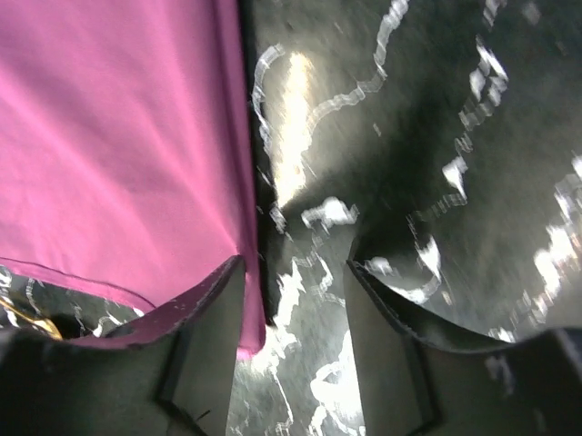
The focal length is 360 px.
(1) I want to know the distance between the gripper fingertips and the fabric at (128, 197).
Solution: 9.5 centimetres
